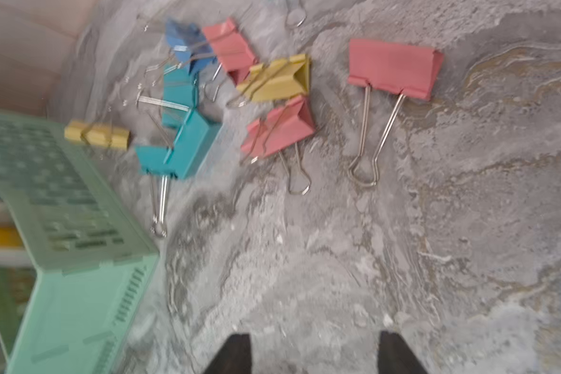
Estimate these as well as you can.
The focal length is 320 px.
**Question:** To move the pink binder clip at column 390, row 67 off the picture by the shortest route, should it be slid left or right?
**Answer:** right

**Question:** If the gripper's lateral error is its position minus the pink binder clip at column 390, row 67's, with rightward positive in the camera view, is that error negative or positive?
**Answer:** negative

